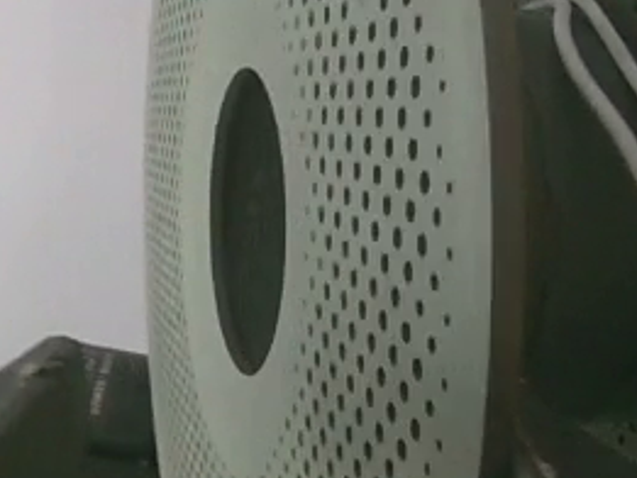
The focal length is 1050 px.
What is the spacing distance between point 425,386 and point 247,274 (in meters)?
0.094

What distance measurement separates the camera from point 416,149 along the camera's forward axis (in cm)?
12.0

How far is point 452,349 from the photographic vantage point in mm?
111

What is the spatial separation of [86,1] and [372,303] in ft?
2.028

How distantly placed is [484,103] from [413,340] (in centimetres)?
2.9

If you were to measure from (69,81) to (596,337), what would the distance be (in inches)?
23.83

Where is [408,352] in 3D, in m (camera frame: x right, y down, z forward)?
(0.010, 0.013, 0.120)

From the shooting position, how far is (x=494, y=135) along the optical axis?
0.104m

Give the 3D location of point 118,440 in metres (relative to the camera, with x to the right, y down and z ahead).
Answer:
(-0.075, 0.075, 0.390)

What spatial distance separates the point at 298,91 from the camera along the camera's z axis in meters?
0.156

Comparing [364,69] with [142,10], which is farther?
[142,10]

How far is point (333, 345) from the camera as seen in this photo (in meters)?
0.145

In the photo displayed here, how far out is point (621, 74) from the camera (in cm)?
17.0

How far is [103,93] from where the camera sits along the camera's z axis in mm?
725

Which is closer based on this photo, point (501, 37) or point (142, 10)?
point (501, 37)

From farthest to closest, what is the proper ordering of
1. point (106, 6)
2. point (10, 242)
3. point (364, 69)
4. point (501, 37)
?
point (10, 242), point (106, 6), point (364, 69), point (501, 37)

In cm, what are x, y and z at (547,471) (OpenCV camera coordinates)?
(2.0, 2.1, 9.4)

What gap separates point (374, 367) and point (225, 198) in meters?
0.092

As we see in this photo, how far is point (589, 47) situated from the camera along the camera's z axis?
17.4 cm

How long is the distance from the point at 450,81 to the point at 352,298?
3.7cm

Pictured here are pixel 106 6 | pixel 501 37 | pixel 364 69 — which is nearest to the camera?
pixel 501 37

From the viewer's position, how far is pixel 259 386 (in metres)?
0.183

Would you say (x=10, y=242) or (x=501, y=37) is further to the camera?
(x=10, y=242)
